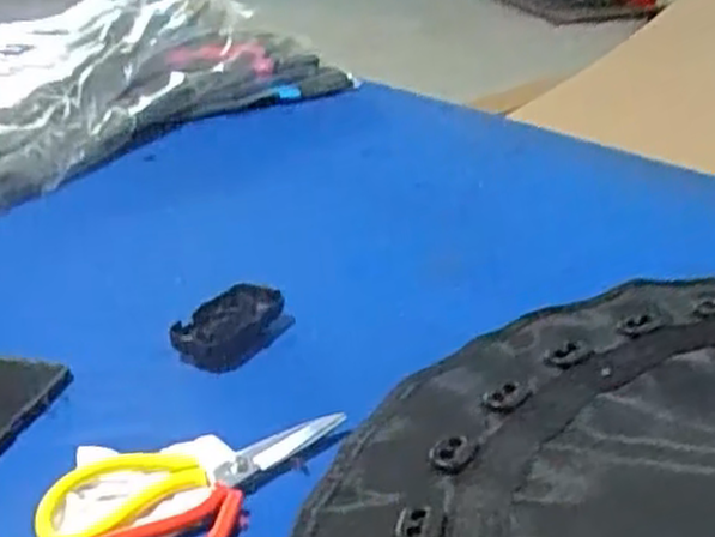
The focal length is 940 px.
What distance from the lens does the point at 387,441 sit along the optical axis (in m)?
0.65

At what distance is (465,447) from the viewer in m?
0.64

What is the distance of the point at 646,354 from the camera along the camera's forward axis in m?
0.76

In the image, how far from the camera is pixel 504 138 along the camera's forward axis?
131.0 cm

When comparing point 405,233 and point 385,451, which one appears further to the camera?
point 405,233

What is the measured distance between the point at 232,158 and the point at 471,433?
0.74 meters

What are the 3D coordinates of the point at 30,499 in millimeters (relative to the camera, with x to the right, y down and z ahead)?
(-204, 144, 579)

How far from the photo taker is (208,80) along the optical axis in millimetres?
1418

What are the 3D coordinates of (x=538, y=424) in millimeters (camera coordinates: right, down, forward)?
(127, 110, 661)

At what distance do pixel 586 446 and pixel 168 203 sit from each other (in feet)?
2.56

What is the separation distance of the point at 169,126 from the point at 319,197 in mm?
233

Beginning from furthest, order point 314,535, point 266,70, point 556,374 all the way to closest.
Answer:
point 266,70 → point 556,374 → point 314,535

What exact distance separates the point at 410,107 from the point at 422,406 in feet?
2.64

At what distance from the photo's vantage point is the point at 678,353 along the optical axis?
758 mm

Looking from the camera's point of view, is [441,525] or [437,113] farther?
[437,113]

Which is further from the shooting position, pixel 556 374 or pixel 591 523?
pixel 556 374

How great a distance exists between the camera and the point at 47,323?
117.1cm

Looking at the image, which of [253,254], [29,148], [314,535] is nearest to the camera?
[314,535]

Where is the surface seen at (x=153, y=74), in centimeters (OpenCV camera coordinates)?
(-30.7, -29.1, 141.2)

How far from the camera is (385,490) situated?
1.956ft

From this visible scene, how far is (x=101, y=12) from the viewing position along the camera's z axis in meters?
1.70

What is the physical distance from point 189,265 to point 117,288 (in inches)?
4.06

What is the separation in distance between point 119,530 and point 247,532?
0.248 feet
